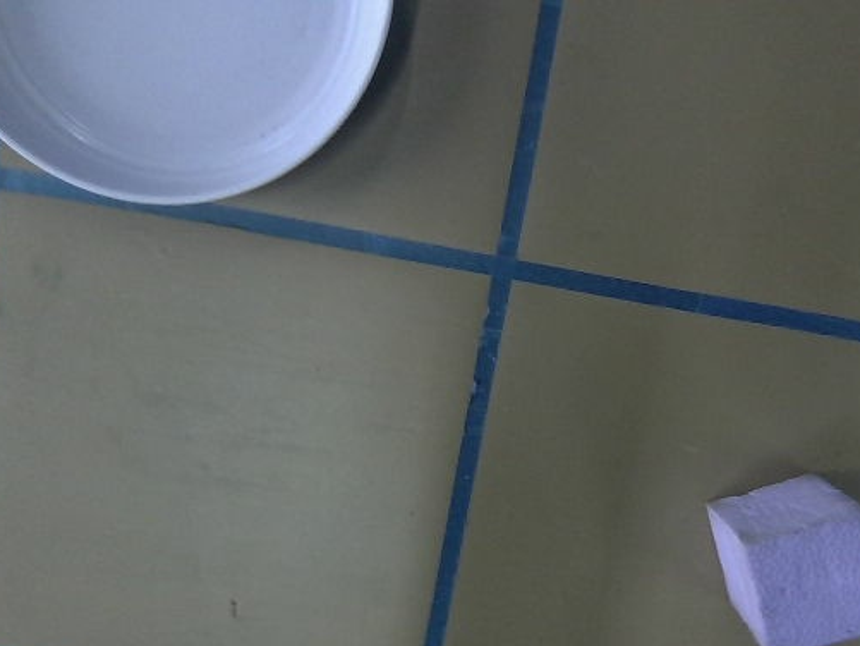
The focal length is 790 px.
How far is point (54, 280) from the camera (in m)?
0.371
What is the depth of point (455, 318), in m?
0.386
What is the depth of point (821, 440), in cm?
40.8
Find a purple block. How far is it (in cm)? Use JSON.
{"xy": [793, 540], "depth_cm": 34.9}
